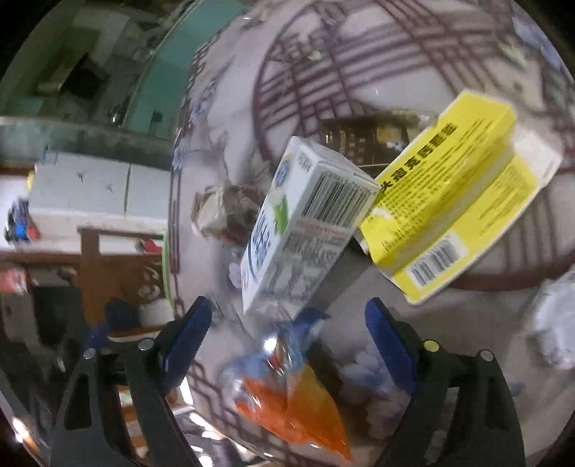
Input: What's the depth to pixel column 235, row 266? Use m. Answer in JSON.
Output: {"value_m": 0.231}
Input: What's the camera depth reading for pixel column 146, row 210? Use m. Answer in JSON.
Output: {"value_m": 1.431}
Input: If I'm looking through this camera, how far away is pixel column 178, row 103? Use m. Answer in JSON.
Output: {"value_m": 1.762}
Input: In this picture, how far from the camera is pixel column 445, row 328? Use m. Answer in JSON.
Output: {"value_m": 0.109}
Input: Is pixel column 162, row 186 nearer to the camera than pixel column 298, row 236, or the other way round? Answer in JSON.
Output: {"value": "pixel column 298, row 236"}
Input: What's the range from the camera to pixel column 389, row 191? Use m. Answer in JSON.
Output: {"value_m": 0.099}
